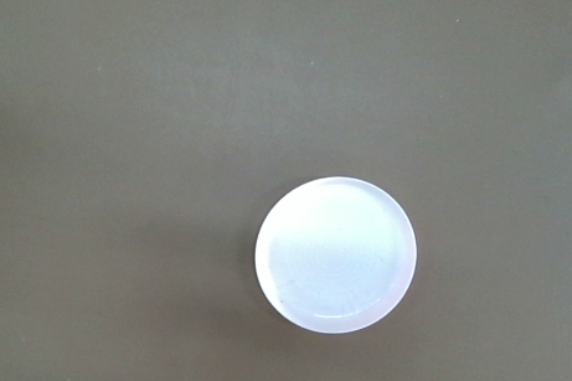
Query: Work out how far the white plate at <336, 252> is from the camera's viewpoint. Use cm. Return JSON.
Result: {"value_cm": 57.3}
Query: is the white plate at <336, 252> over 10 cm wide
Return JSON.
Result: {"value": true}
